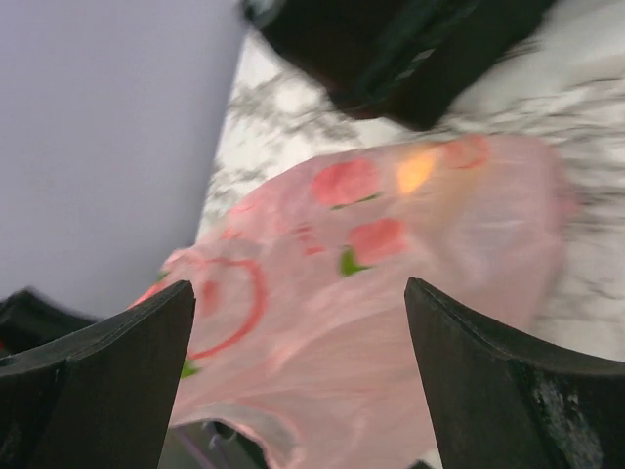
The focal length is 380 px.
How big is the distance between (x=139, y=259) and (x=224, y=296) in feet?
1.970

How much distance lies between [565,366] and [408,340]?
15.0 cm

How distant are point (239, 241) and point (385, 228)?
0.099 m

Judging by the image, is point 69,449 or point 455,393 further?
point 455,393

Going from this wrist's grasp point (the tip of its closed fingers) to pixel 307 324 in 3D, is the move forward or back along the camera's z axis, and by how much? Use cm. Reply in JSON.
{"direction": "forward", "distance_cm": 6.2}

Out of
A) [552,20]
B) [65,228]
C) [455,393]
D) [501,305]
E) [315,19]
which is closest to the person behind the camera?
[455,393]

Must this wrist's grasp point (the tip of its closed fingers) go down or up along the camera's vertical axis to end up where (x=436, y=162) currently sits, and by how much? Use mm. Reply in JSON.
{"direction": "up", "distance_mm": 78}

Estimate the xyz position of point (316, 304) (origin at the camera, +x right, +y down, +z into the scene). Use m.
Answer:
(0.001, 0.038, 0.218)

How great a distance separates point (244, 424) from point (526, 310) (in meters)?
0.171

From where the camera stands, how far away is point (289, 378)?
7.96 inches

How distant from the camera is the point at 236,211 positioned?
0.383m

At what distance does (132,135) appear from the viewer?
2.266ft

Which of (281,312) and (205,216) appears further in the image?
(205,216)

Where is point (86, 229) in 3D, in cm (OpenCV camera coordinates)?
(-40.7, -1.3, 67.6)

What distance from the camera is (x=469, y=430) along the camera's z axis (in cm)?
9.0

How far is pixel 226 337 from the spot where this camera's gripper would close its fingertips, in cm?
7.7

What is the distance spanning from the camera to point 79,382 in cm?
7.6

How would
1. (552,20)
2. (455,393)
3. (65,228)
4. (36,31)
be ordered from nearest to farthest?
1. (455,393)
2. (552,20)
3. (36,31)
4. (65,228)

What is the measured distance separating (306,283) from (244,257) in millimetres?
42

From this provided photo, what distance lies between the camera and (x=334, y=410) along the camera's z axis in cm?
20.8

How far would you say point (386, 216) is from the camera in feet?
0.897

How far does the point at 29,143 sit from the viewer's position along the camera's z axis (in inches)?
23.67

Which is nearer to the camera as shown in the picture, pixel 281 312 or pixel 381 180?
pixel 281 312

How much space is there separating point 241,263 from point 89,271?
23.13 inches

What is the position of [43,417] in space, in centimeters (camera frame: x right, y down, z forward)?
(-4.7, 3.2, 6.6)

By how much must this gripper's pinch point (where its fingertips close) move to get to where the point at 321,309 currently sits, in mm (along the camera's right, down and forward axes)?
(10, 21, 67)

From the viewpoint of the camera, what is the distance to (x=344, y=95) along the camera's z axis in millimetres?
312
